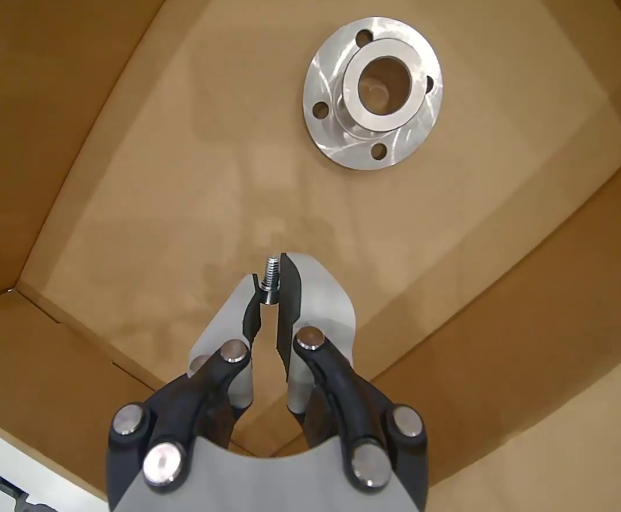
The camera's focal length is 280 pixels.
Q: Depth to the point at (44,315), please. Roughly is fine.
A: Approximately 6 in
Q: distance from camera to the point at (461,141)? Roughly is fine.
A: Approximately 5 in
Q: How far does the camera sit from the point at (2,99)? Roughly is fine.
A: Approximately 3 in
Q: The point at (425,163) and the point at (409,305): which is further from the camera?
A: The point at (409,305)
